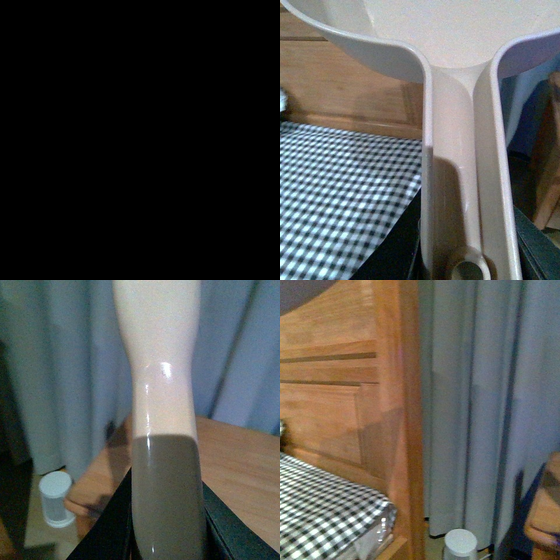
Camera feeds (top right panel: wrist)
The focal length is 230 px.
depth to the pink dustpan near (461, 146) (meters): 0.10
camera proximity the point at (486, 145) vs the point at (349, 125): point at (486, 145)
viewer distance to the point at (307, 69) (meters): 0.67
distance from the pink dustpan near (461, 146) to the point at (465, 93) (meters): 0.03
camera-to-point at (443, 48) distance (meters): 0.17
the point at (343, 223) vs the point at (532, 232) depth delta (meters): 0.39
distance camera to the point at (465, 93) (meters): 0.11
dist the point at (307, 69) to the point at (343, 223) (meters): 0.45
